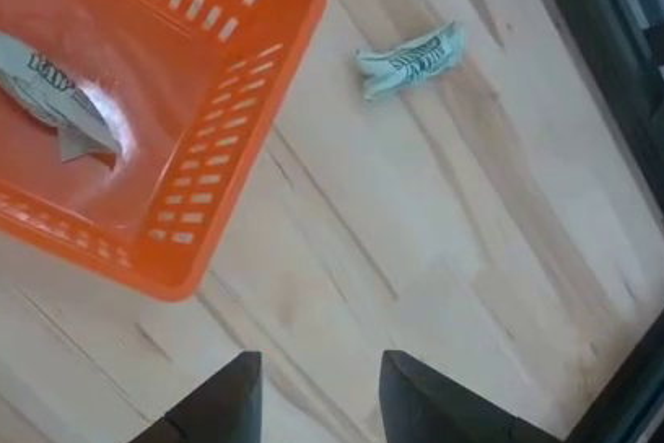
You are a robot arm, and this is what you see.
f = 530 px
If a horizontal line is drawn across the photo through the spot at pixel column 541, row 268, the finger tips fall below it.
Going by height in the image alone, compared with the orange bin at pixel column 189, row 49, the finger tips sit lower.
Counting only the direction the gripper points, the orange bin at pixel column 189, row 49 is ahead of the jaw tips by 13 cm.
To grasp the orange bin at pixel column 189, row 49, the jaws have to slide left.
